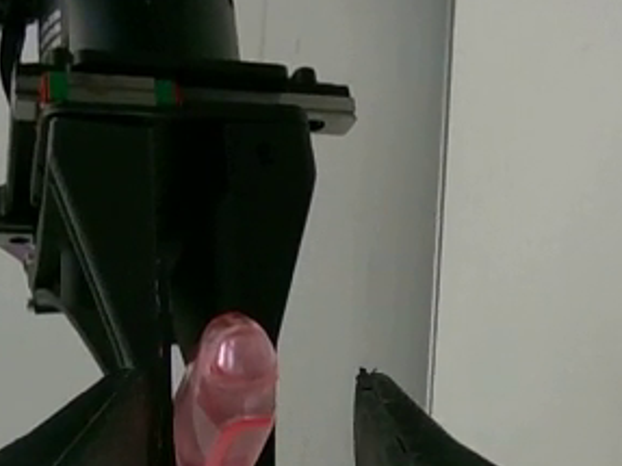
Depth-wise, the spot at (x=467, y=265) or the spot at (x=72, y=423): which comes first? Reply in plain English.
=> Closer: the spot at (x=72, y=423)
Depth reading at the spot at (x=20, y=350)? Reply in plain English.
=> Looks like 24.5in.
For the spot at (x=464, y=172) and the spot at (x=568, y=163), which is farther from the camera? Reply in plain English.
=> Looks like the spot at (x=464, y=172).
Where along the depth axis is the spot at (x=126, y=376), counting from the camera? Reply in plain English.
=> It's 5.6in away.
